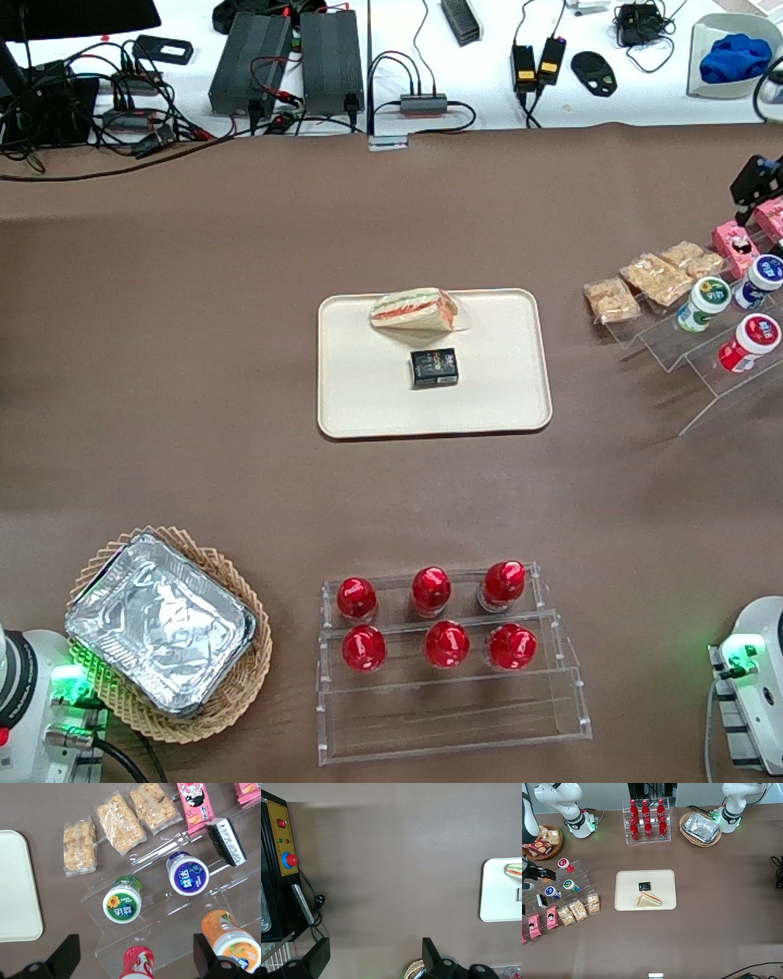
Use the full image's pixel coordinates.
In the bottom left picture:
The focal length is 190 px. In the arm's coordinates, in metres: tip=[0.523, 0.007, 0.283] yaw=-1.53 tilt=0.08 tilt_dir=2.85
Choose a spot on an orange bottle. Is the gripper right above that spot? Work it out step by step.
Orange bottle: pixel (232, 941)
Spot straight below the gripper: (150, 866)
Gap right in the image ≈ 0.102 m
Gap up in the image ≈ -0.047 m
Image right, in the arm's axes = (cos(yaw), sin(yaw)) = (cos(-1.53), sin(-1.53)) = (0.041, -0.999)
Image up, in the arm's axes = (-sin(yaw), cos(yaw)) = (0.999, 0.041)
Move = gap right × image right + gap up × image up = 0.102 × (0.041, -0.999) + (-0.047) × (0.999, 0.041) = (-0.043, -0.104) m
Goal = tip + move = (0.523, 0.007) + (-0.043, -0.104) = (0.480, -0.097) m
Distance to move = √((-0.043)² + (-0.104)²) = 0.113 m
Lined up (within 0.02 m)? 0.113 ≥ 0.02, so no
